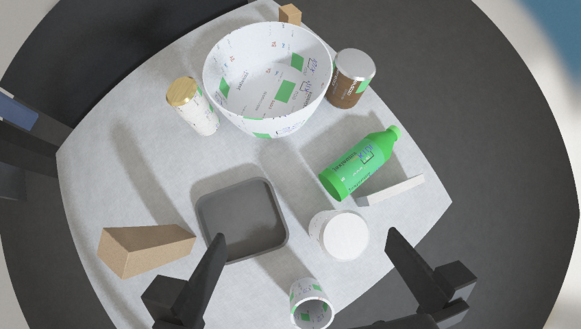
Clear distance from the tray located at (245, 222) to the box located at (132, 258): 2.3 cm
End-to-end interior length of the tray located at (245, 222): 13.3 cm
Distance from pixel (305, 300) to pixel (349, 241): 10.3 cm
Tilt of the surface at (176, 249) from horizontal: 90 degrees
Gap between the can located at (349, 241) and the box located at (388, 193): 3.7 cm
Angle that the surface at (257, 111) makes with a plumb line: 90 degrees
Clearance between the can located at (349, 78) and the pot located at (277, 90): 0.8 cm
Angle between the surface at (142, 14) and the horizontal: 90 degrees
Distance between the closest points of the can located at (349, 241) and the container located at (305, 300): 6.0 cm
